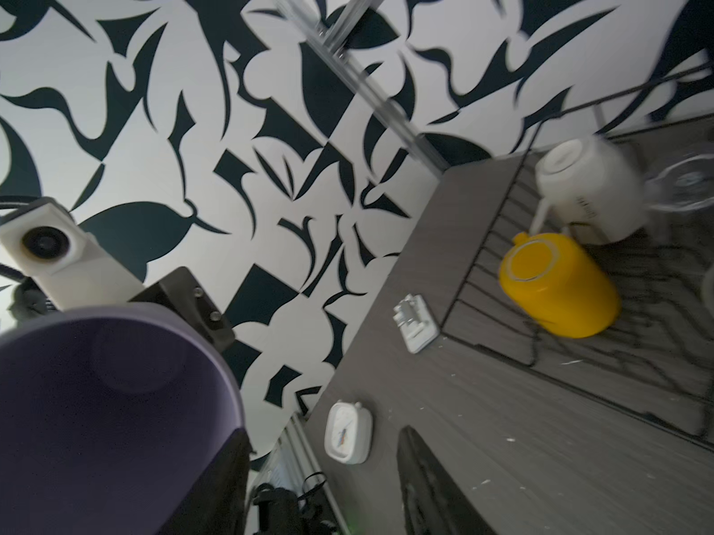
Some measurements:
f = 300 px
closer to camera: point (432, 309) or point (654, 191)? point (654, 191)
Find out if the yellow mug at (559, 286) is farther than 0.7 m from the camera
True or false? False
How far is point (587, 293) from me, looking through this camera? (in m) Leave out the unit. 0.334
